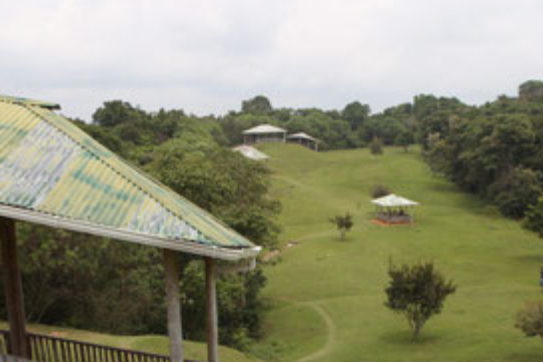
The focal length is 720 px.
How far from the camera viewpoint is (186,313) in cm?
2612

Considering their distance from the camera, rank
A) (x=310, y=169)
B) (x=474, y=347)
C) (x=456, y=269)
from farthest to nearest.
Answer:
(x=310, y=169)
(x=456, y=269)
(x=474, y=347)

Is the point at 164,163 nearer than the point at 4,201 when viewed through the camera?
No

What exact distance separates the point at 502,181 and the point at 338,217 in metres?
17.0

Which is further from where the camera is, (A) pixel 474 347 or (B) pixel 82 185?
(A) pixel 474 347

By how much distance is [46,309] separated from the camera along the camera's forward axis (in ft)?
72.1

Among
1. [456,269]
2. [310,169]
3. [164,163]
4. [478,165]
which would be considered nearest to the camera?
[164,163]

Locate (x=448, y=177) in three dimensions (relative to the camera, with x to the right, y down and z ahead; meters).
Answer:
(17.45, -0.30, 71.07)

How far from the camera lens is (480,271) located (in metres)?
38.9

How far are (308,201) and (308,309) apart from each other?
29968 millimetres

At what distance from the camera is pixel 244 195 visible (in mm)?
36154

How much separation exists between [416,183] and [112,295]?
5059 centimetres

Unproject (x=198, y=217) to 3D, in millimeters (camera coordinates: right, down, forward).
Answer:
(-897, 454, 8853)

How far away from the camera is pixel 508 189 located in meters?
59.1

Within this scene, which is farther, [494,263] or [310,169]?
[310,169]

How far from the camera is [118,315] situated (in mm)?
22864

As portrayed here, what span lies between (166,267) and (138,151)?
3389cm

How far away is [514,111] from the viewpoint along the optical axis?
71.0 metres

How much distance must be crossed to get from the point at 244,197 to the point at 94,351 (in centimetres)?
2530

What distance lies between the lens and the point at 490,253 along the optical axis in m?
43.5

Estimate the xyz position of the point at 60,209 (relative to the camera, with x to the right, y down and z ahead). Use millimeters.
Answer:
(-2369, 326, 8113)

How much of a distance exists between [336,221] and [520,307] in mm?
19588

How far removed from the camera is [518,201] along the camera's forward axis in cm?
5562
